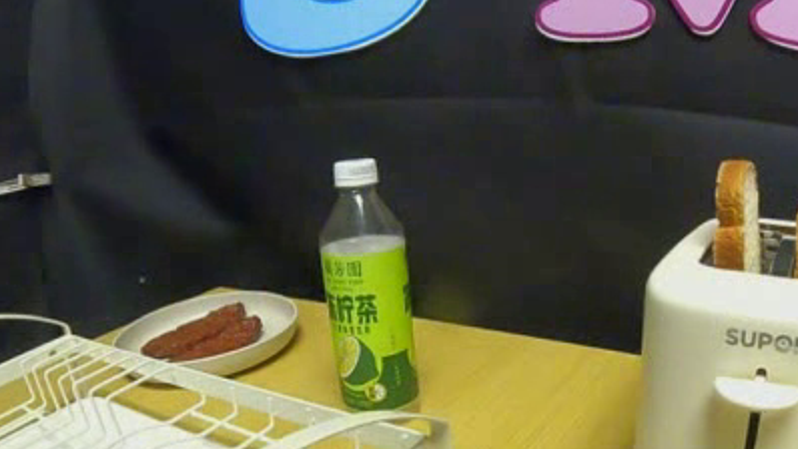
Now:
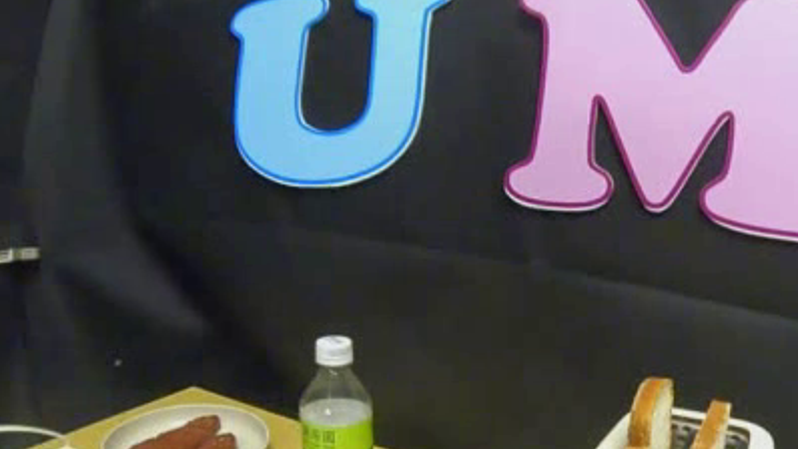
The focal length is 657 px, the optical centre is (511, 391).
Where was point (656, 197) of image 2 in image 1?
[703, 20]
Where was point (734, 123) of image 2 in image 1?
out of view
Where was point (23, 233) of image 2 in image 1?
[33, 160]
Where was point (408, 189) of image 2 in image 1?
[432, 49]
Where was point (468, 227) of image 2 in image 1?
[501, 80]
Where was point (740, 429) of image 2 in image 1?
out of view
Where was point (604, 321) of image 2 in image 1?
[662, 155]
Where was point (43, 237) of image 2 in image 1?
[54, 161]
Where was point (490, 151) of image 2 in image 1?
[514, 4]
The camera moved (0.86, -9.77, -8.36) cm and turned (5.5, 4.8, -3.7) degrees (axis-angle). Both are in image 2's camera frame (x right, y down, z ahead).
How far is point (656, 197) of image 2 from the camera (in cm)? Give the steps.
Same point in image 1: (703, 20)
Lens distortion: too large to triangulate
Depth ≈ 60.3 cm
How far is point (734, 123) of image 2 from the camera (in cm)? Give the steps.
Same point in image 1: out of view, so can't triangulate
Depth ≈ 55.4 cm
